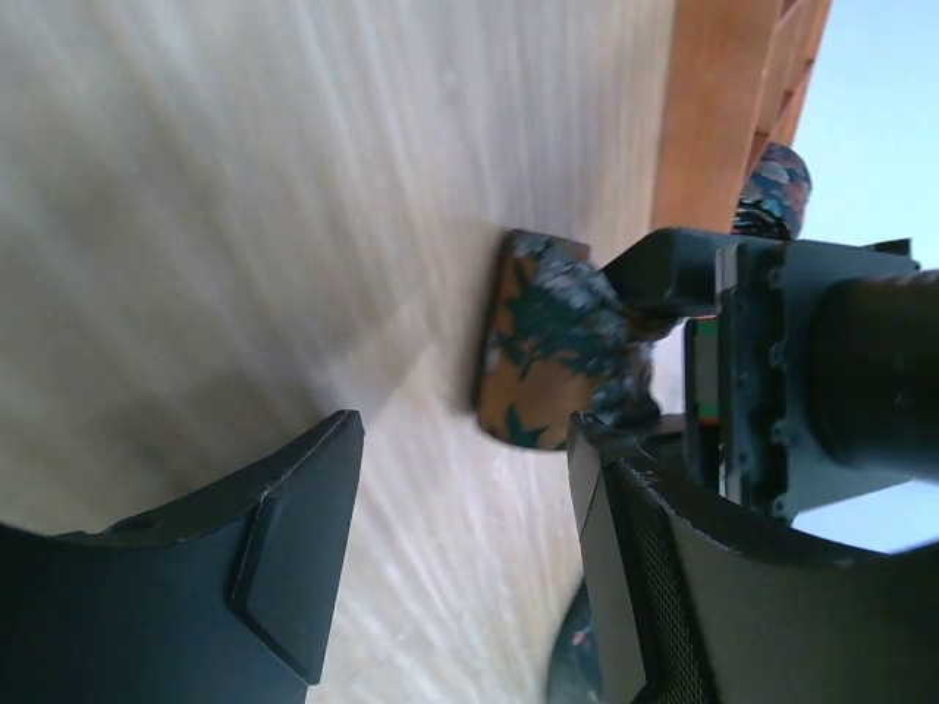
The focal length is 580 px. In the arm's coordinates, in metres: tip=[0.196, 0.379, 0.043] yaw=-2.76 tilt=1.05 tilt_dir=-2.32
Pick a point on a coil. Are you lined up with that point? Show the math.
Coil: at (543, 345)
Going straight down, the gripper lands at: (372, 387)
Error right in the image: about 0.048 m
Error up in the image: about 0.000 m
Image right, in the arm's axes = (cos(yaw), sin(yaw)) = (cos(-2.76), sin(-2.76)) = (-0.928, -0.372)
Image up, in the arm's axes = (-sin(yaw), cos(yaw)) = (0.372, -0.928)
Move = error right * image right + error up * image up = 0.048 * (-0.928, -0.372) + 0.000 * (0.372, -0.928) = (-0.045, -0.018) m
Target = tip + move = (0.196, 0.379) + (-0.045, -0.018) = (0.151, 0.361) m
Distance to move = sqrt((-0.045)^2 + (-0.018)^2) = 0.048 m
Lined up (within 0.02 m)? 0.048 >= 0.02, so no
